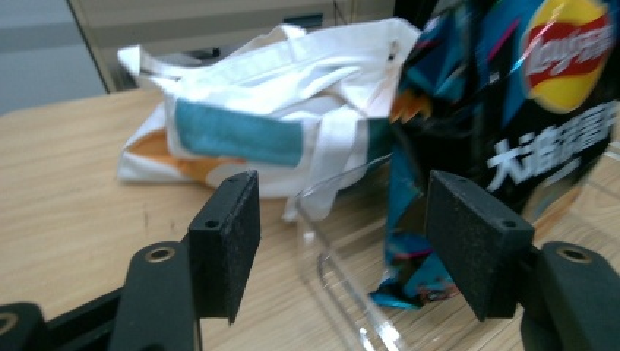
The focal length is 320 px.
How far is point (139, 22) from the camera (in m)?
1.216
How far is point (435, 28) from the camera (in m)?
0.154
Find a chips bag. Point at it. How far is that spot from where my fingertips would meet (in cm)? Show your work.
Where the fingertips would meet: pixel (337, 196), depth: about 11.4 cm
Chips bag: pixel (502, 116), depth: about 14.5 cm
Forward = object depth - fingertip depth = 14.5 - 11.4 = 3.1 cm
Right of the fingertips: about 7.8 cm
Down from the fingertips: about -3.5 cm
Distance = sqrt(forward^2 + right^2 + down^2) = sqrt(3.1^2 + 7.8^2 + (-3.5)^2) = 9.1 cm
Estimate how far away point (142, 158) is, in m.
0.303
